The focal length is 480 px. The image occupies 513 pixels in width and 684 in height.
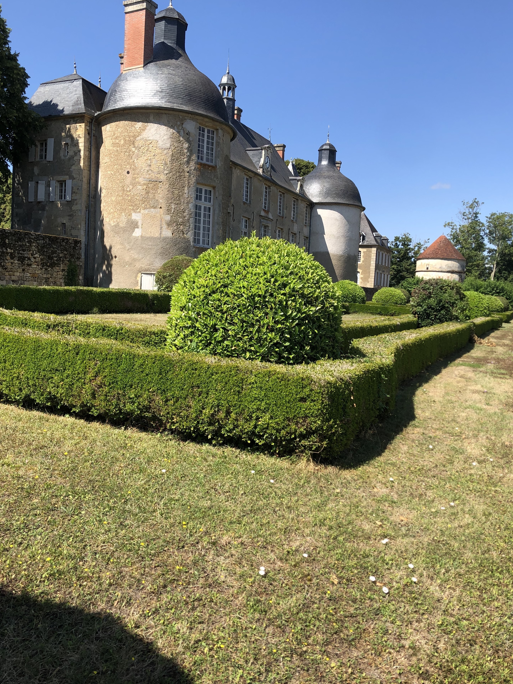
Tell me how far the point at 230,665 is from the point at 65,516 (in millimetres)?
1642

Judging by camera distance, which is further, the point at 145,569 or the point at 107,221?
the point at 107,221

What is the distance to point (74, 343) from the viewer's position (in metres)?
5.51

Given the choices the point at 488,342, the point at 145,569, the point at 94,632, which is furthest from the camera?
the point at 488,342

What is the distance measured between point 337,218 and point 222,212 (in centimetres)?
1819

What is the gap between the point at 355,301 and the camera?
101 feet

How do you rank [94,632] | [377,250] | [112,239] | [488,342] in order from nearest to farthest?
[94,632]
[488,342]
[112,239]
[377,250]

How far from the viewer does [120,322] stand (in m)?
7.26

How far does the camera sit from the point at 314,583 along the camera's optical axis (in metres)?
3.00

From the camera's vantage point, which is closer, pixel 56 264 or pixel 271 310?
pixel 271 310

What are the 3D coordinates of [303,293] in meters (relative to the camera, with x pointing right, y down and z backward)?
(0.54, -0.56, -5.53)

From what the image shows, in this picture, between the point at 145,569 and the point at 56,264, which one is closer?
the point at 145,569

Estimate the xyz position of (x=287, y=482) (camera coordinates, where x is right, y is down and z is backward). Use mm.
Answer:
(284, 1270, -4347)

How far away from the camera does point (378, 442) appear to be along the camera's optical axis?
579 cm

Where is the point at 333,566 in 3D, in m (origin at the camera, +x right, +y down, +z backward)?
(0.51, 1.48, -3.19)

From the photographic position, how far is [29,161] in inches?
936

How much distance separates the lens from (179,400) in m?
5.01

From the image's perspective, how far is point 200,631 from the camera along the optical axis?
2.54m

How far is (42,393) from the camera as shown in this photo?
565 centimetres

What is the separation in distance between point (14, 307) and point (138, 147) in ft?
34.0

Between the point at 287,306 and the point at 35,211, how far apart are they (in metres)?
22.2

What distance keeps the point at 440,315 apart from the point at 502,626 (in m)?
15.1

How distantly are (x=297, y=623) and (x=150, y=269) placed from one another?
19494 millimetres
